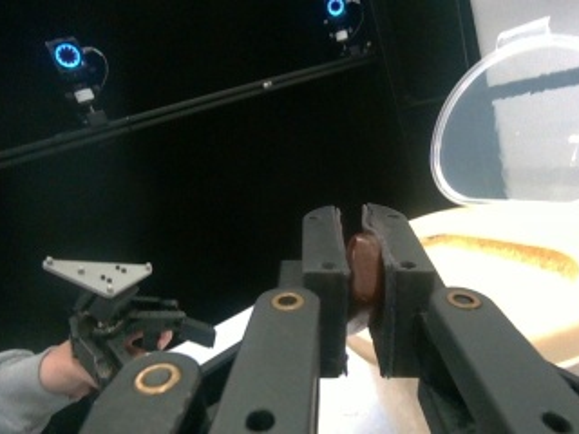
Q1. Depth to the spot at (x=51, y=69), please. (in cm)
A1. 103.8 cm

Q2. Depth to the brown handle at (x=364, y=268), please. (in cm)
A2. 8.8 cm

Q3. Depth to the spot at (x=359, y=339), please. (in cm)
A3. 22.9 cm

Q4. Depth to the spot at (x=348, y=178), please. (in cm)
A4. 150.3 cm

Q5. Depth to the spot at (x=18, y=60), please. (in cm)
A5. 100.6 cm

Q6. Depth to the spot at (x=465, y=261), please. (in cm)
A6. 30.1 cm

